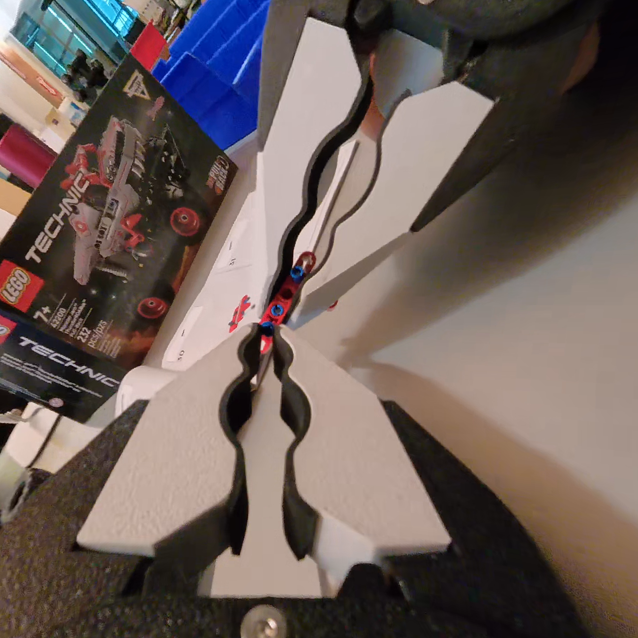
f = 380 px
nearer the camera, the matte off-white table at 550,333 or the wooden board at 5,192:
The matte off-white table.
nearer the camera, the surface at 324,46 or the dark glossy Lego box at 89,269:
The surface at 324,46.
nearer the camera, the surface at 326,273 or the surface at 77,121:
The surface at 326,273.
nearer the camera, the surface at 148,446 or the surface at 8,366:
The surface at 148,446.
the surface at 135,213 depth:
0.348 m.
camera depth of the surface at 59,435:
0.376 m.
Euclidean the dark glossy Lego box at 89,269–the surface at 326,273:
0.258 m.
